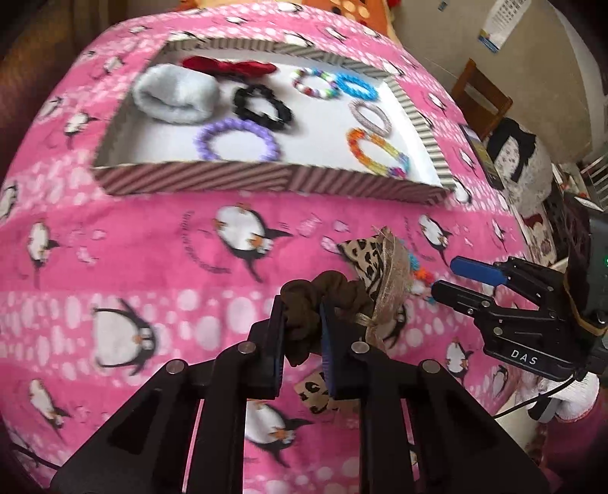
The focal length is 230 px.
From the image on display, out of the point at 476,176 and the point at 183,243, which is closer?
the point at 183,243

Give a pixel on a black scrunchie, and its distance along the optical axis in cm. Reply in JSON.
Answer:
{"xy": [262, 108], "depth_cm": 20.8}

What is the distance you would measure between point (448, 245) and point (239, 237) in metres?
0.217

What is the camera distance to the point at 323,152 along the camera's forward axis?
0.210m

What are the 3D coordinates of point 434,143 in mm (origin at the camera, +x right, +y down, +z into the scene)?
(160, -127, 227)

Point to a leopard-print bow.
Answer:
(374, 258)

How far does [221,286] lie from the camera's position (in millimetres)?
147

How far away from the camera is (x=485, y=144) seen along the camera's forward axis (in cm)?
95.7

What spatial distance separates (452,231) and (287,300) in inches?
8.98

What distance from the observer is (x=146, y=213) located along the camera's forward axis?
0.144 metres

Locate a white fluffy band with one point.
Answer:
[177,99]

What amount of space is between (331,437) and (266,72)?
13.02 inches

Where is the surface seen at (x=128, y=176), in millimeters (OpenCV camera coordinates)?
(-118, -50, 123)

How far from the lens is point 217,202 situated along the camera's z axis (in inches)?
6.40

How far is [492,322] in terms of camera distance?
0.370ft

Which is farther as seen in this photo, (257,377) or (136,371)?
(136,371)

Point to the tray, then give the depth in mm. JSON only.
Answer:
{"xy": [266, 179], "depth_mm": 161}

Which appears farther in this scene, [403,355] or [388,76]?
[388,76]

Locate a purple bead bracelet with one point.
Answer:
(236, 139)

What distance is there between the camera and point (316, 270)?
170mm

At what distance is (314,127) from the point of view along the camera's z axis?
0.219m

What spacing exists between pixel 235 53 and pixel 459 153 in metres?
0.390

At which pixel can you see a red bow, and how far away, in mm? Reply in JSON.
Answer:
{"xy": [232, 67], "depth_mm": 188}
